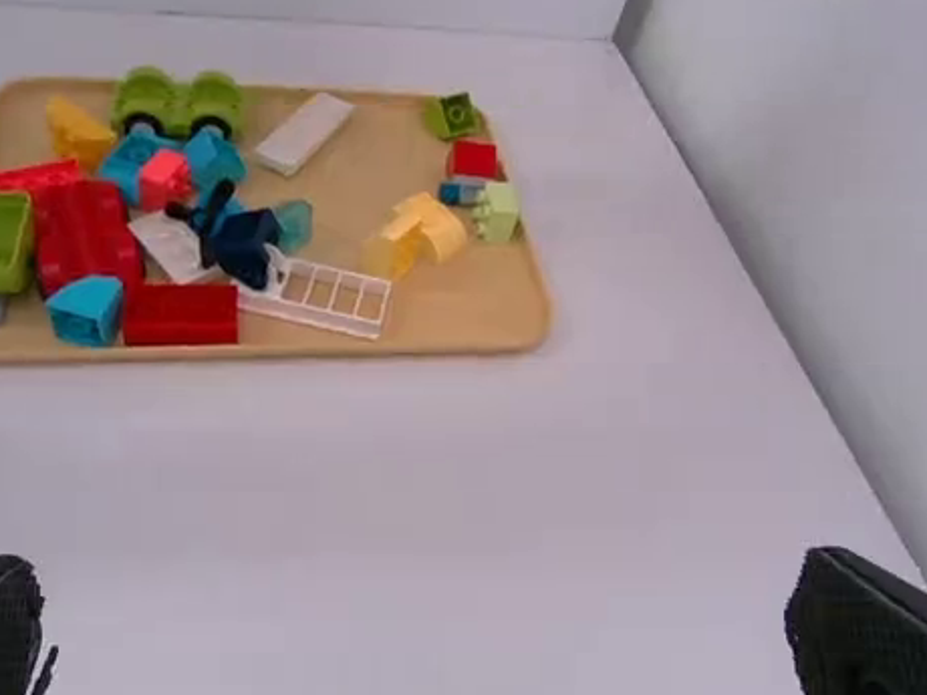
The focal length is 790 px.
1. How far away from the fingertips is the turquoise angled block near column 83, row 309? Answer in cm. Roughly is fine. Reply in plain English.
39 centimetres in a straight line.
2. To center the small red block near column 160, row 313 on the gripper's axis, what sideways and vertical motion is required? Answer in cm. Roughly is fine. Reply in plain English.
It's 15 centimetres to the left and 13 centimetres down in the gripper's frame.
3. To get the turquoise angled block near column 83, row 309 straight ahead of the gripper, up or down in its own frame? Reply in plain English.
Shift down.
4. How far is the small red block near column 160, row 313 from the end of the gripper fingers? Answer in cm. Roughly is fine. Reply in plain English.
My estimate: 39 centimetres.
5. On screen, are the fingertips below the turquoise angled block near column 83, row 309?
Yes.
